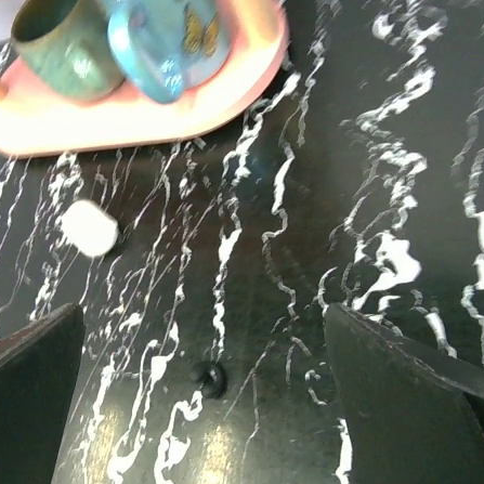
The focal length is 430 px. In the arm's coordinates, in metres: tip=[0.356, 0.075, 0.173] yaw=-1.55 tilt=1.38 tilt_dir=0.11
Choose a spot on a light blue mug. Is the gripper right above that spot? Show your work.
Light blue mug: at (169, 37)
Going straight down, the gripper lands at: (305, 387)
Gap right in the image ≈ -0.050 m
Gap up in the image ≈ 0.247 m
Image right, in the arm's axes = (cos(yaw), sin(yaw)) = (cos(-1.55), sin(-1.55)) = (0.021, -1.000)
Image up, in the arm's axes = (-sin(yaw), cos(yaw)) = (1.000, 0.021)
Move = gap right × image right + gap up × image up = -0.050 × (0.021, -1.000) + 0.247 × (1.000, 0.021) = (0.246, 0.055) m
New position = tip + move = (0.356, 0.075) + (0.246, 0.055) = (0.602, 0.130) m
Length of the move = √(0.246² + 0.055²) = 0.252 m
Lined up (within 0.02 m)? 0.252 ≥ 0.02, so no
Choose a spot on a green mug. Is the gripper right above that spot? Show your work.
Green mug: at (61, 26)
Going straight down, the gripper lands at: (305, 387)
Gap right in the image ≈ -0.146 m
Gap up in the image ≈ 0.294 m
Image right, in the arm's axes = (cos(yaw), sin(yaw)) = (cos(-1.55), sin(-1.55)) = (0.021, -1.000)
Image up, in the arm's axes = (-sin(yaw), cos(yaw)) = (1.000, 0.021)
Move = gap right × image right + gap up × image up = -0.146 × (0.021, -1.000) + 0.294 × (1.000, 0.021) = (0.291, 0.152) m
New position = tip + move = (0.356, 0.075) + (0.291, 0.152) = (0.647, 0.227) m
Length of the move = √(0.291² + 0.152²) = 0.328 m
Lined up (within 0.02 m)? 0.328 ≥ 0.02, so no
